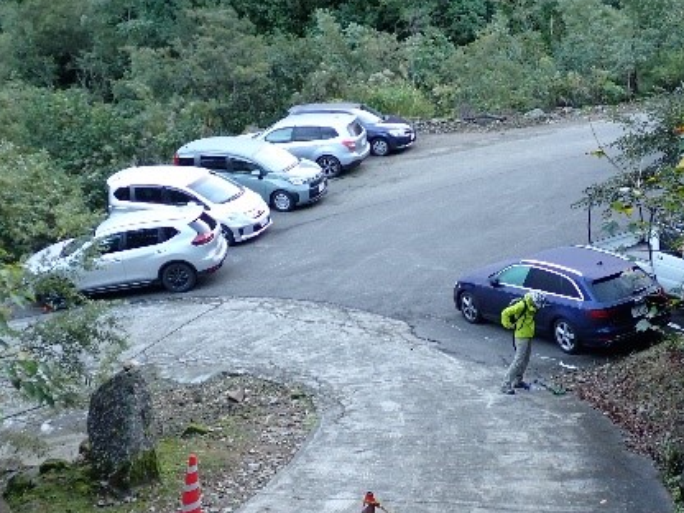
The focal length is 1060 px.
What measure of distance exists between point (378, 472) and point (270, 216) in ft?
42.3

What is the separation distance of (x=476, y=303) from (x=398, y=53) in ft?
63.9

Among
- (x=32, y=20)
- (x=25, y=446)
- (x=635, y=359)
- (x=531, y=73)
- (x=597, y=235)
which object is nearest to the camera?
(x=25, y=446)

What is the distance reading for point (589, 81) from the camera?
32016 mm

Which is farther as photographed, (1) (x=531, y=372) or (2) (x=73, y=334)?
(1) (x=531, y=372)

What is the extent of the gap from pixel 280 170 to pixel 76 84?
20.4 m

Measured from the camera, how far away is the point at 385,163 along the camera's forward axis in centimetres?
2756

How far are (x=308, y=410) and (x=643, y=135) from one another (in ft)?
22.8

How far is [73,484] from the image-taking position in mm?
11388

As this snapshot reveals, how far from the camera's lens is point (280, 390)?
14.9 meters

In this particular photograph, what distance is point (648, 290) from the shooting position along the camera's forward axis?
15.8m

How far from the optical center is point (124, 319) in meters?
17.8

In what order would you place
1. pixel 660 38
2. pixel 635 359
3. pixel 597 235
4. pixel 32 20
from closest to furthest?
pixel 635 359 → pixel 597 235 → pixel 660 38 → pixel 32 20

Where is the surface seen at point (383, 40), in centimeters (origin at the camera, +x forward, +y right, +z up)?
(3497, 139, 714)

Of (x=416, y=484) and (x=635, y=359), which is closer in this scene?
(x=416, y=484)

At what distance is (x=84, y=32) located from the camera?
41010mm

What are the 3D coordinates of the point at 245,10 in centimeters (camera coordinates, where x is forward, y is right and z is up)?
(4155, -372, 956)

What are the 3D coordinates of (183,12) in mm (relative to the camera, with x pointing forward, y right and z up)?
(38145, -5611, 8676)

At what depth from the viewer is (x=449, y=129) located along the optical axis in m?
30.4

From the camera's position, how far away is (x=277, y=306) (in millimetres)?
18875

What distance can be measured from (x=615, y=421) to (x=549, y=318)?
129 inches

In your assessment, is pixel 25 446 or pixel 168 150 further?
pixel 168 150

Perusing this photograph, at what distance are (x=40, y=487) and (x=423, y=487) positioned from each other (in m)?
3.99
